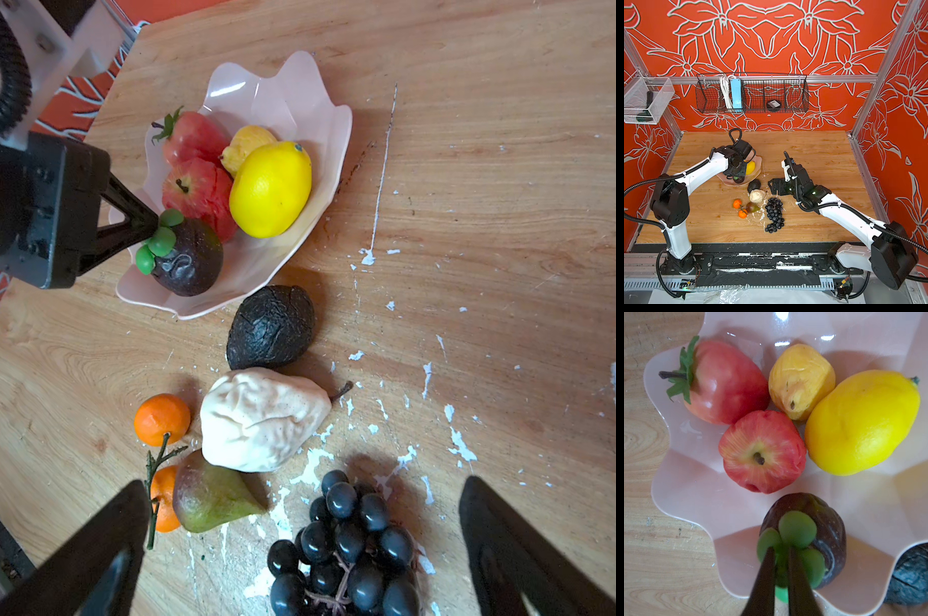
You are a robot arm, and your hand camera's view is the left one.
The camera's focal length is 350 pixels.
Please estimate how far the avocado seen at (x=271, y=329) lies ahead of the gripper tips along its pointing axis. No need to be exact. 15 centimeters
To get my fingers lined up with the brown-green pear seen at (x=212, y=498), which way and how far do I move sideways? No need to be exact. left: 7 centimeters
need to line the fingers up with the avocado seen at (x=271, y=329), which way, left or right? left
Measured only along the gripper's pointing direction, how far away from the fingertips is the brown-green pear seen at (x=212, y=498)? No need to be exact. 9 centimeters
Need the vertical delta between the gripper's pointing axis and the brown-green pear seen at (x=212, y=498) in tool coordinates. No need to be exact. down: 13 centimeters
